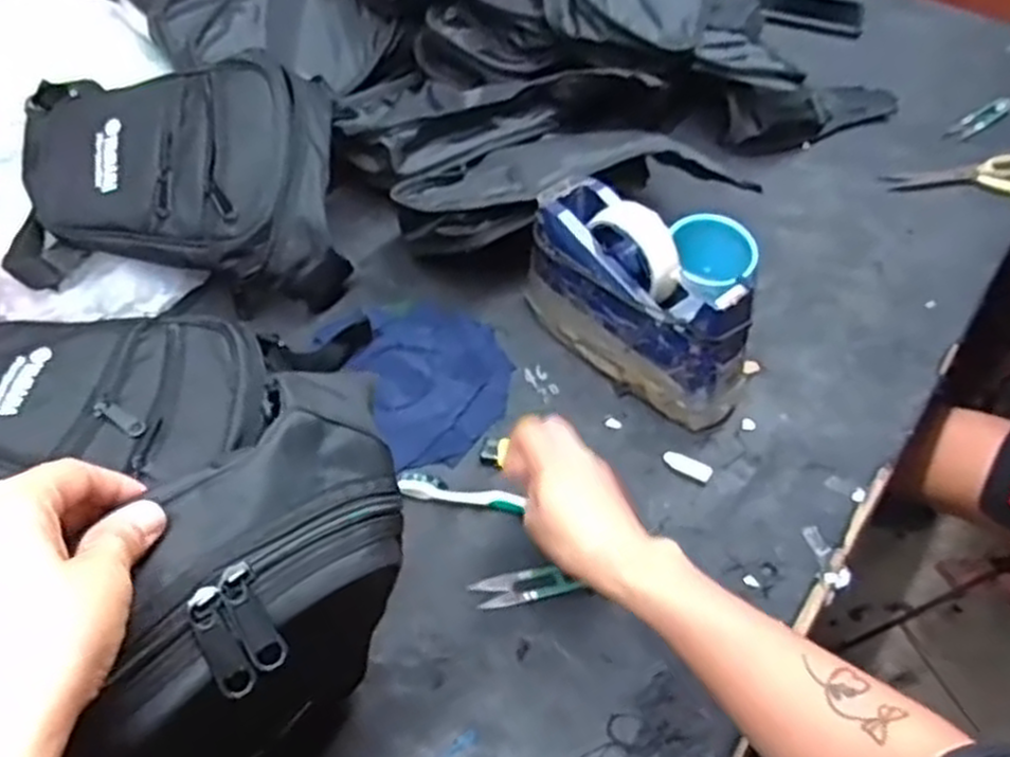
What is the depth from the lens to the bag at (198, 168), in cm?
71.3
